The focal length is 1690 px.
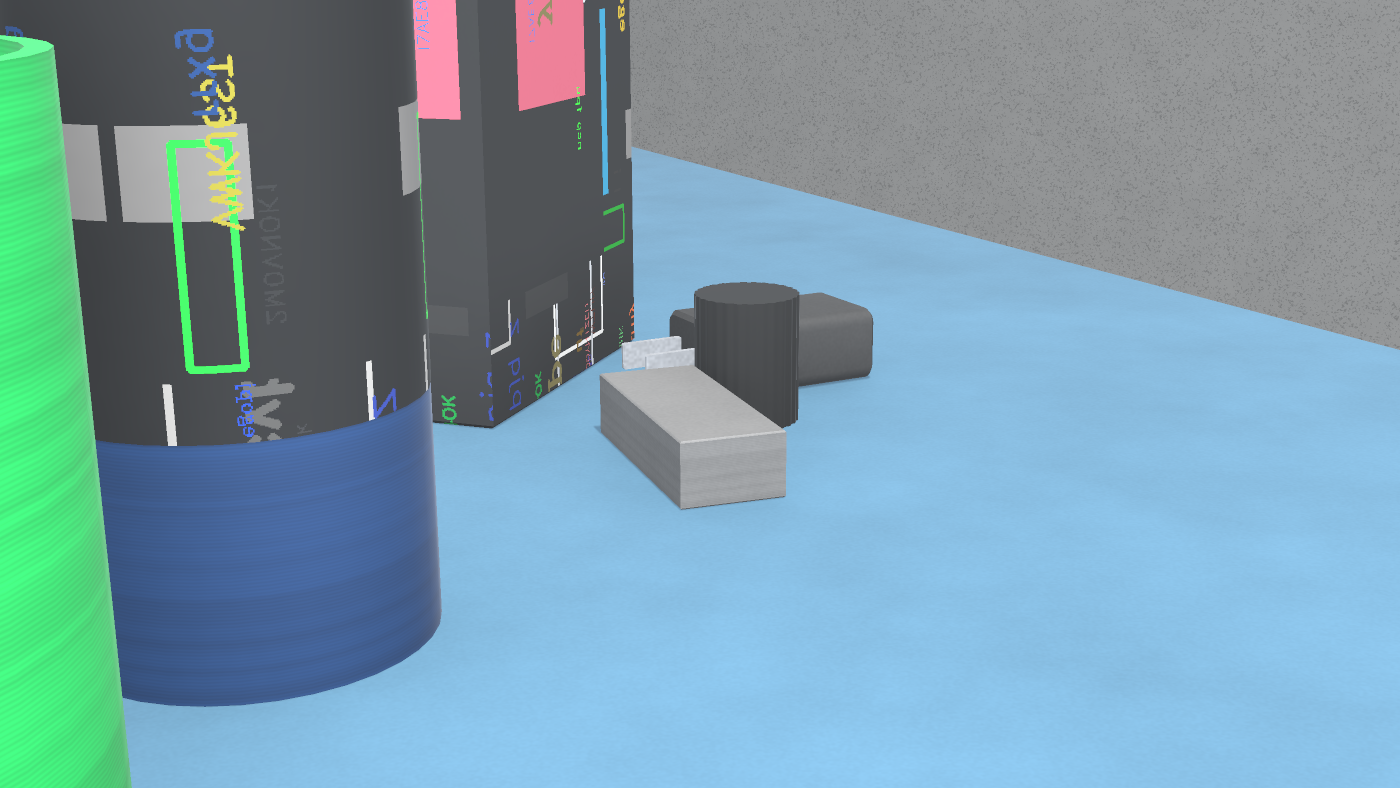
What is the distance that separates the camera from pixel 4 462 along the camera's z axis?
16.9 cm

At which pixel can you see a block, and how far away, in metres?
(693, 436), 0.329 metres

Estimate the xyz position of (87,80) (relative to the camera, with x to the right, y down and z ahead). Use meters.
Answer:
(-0.081, -0.042, 0.224)

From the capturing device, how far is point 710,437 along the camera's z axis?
328 millimetres

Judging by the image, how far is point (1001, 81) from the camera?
8.983 feet

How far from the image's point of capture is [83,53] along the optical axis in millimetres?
223

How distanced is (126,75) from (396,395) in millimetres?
60

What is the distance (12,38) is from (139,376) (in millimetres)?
54

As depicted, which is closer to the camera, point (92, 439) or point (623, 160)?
point (92, 439)

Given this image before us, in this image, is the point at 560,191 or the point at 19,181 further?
the point at 560,191

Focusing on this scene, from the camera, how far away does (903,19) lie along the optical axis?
2.796m

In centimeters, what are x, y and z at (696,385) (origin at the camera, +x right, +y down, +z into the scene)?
(-0.1, -0.2, 36.5)

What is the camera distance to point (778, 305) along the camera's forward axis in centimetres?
37.3

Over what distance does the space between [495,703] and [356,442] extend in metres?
0.043

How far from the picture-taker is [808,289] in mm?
525

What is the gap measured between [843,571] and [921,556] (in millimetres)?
16

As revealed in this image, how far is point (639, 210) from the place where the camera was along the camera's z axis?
0.669 m

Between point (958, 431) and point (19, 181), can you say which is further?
point (958, 431)
